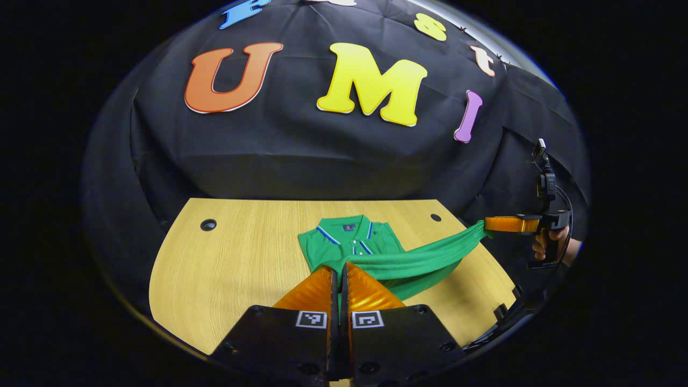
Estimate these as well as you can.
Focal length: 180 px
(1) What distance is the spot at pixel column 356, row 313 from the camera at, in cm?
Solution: Close to 6.7 centimeters.
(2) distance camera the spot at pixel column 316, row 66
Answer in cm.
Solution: Roughly 35.7 centimeters.
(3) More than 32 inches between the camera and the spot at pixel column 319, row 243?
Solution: Nope.
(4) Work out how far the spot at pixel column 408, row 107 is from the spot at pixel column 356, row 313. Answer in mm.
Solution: Looks like 623 millimeters.
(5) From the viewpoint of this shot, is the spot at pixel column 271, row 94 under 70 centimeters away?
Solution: Yep.
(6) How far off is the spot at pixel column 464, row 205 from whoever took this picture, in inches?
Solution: I'd estimate 35.0 inches.
